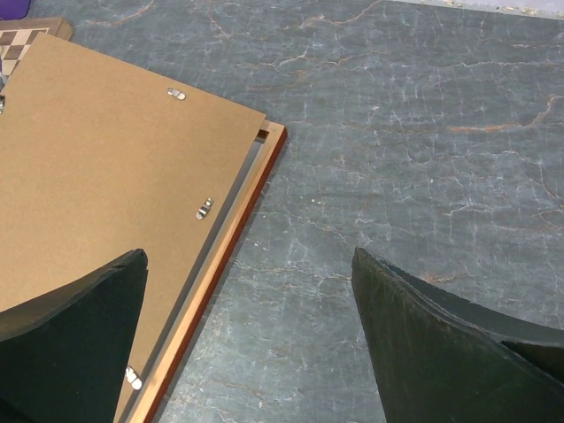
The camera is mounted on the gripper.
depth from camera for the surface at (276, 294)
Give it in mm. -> 387 millimeters
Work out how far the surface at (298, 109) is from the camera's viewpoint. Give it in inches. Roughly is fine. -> 18 inches
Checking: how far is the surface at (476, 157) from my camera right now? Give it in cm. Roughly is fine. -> 40 centimeters
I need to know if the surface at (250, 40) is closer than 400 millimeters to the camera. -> no
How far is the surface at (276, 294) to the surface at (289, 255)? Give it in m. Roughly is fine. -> 0.04 meters
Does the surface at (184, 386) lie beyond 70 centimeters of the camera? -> no
